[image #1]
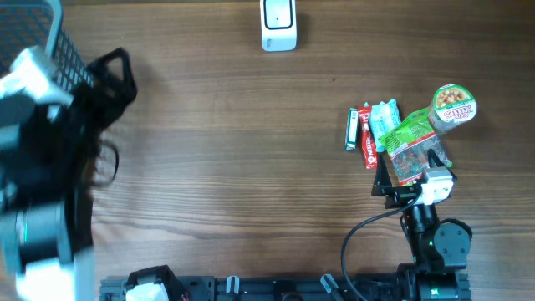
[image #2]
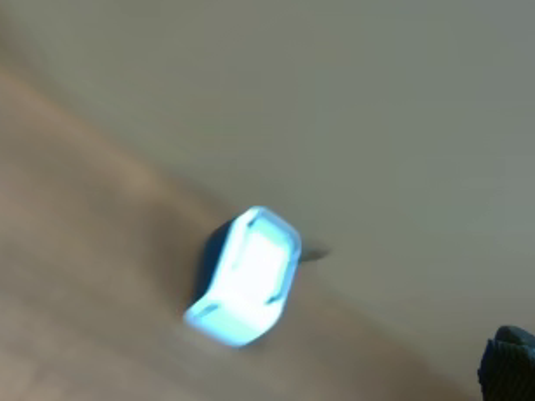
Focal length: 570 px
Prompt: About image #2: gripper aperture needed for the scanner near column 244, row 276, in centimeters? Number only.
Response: 10.5

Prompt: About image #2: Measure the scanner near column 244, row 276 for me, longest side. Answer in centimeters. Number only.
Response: 15.5

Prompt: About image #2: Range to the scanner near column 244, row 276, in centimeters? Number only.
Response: 60.7

